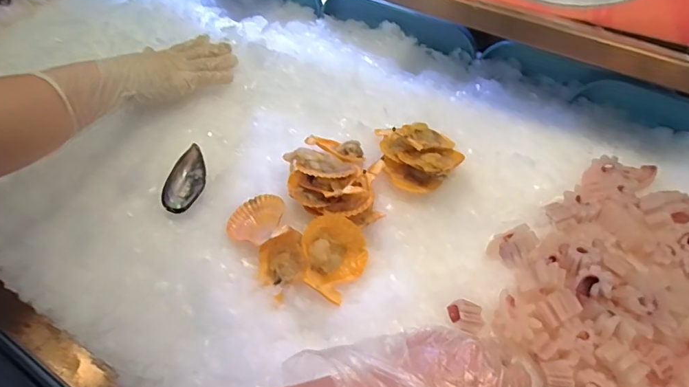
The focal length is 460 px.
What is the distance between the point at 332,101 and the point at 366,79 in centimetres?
6.1

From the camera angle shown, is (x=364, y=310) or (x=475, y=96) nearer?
(x=364, y=310)

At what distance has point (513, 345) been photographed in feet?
1.24

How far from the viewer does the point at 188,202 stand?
486 millimetres

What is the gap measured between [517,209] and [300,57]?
1.192 feet

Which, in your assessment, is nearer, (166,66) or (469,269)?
(469,269)

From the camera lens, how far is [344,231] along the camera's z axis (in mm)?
442

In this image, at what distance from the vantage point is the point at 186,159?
509mm

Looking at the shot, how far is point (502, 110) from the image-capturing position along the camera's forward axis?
559 mm

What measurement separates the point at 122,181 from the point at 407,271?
0.34 metres

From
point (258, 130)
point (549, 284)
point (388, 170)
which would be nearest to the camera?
point (549, 284)

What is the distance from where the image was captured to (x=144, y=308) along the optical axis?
426 millimetres

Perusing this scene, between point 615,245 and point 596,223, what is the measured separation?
0.03m

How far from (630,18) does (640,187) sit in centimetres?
16.9

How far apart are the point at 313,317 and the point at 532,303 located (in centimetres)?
19.0

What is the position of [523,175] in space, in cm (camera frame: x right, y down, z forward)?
(19.4, -1.9, 49.6)

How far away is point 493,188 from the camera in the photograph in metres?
0.49

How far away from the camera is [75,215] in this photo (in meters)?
0.51

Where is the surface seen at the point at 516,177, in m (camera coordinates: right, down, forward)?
(0.187, -0.018, 0.496)

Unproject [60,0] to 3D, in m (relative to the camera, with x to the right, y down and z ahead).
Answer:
(-0.483, -0.328, 0.780)

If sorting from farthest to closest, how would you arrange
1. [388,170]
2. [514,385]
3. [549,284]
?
1. [388,170]
2. [549,284]
3. [514,385]

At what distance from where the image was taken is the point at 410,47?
2.126ft

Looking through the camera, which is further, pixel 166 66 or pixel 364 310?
pixel 166 66
